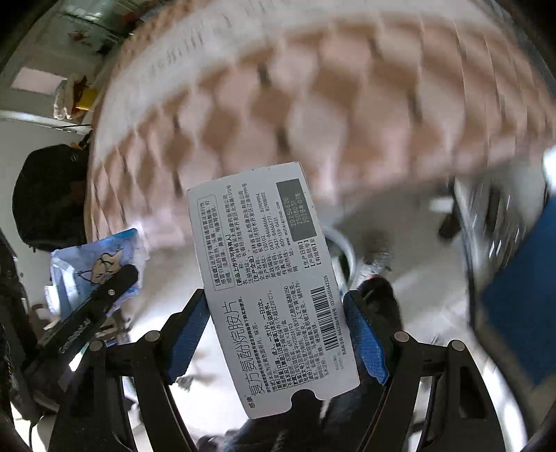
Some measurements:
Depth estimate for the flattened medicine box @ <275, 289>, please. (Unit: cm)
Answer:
10.5 centimeters
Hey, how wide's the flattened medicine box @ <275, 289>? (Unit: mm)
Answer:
67 millimeters
